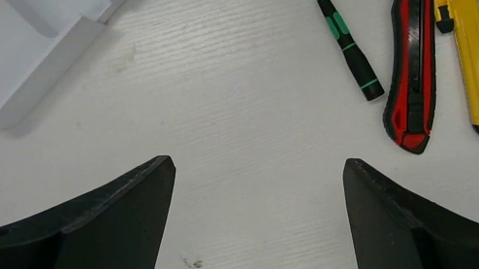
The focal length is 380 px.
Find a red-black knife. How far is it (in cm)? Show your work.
Pixel: (411, 49)
Edge pixels: (393, 55), (434, 58)
Span in the image = √((434 - 393)² + (58 - 55)²) = 41 px
True span ≈ 3.2 cm
Depth = focal length · true span / span in the image = 380 · 3.2 / 41 = 29.7 cm
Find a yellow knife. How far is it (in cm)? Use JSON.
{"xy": [474, 58], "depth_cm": 30.6}
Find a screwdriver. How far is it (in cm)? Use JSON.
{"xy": [348, 49], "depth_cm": 31.0}
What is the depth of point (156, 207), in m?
0.13
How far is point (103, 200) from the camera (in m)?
0.10
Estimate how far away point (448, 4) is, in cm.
30.8
